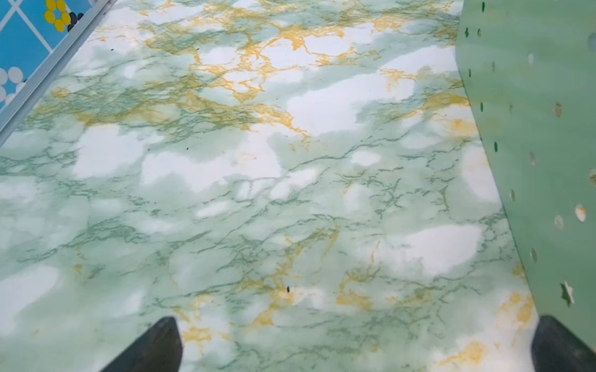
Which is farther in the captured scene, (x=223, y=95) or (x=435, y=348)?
(x=223, y=95)

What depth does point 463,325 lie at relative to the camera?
6.48 inches

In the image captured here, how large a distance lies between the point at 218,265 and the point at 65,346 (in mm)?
69

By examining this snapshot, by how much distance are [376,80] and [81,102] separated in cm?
21.3

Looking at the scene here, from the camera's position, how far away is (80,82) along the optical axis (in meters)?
0.293

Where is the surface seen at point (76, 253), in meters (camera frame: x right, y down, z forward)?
(-0.112, 0.030, 0.215)

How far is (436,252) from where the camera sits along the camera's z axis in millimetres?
183

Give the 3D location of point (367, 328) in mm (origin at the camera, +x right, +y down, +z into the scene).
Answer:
(34, 59, 171)

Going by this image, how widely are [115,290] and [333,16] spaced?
9.60 inches

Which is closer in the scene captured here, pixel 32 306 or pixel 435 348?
pixel 435 348

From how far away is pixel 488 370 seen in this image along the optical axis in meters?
0.155

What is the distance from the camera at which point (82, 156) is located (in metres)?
0.252

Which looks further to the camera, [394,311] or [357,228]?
[357,228]

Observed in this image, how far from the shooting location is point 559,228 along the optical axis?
0.132 metres

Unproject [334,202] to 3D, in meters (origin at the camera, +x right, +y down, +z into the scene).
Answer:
(0.023, 0.007, 0.207)

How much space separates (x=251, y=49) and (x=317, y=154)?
4.71 inches

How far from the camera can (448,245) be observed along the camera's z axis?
0.603 feet

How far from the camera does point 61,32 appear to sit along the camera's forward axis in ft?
1.336

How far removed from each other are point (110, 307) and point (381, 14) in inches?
10.66

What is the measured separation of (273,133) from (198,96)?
6.9cm

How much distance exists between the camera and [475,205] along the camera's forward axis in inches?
7.57

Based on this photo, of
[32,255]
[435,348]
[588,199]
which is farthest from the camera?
[32,255]

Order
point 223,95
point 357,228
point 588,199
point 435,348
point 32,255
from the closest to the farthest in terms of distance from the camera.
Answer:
point 588,199 → point 435,348 → point 357,228 → point 32,255 → point 223,95
